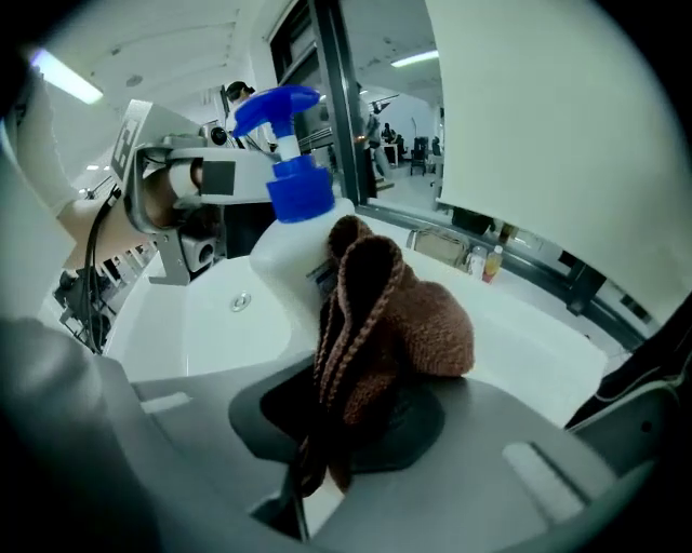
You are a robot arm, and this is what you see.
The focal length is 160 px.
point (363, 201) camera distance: 57 inches.
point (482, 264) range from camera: 22 inches.
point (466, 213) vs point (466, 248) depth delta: 11 inches.
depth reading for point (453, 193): 24 inches.
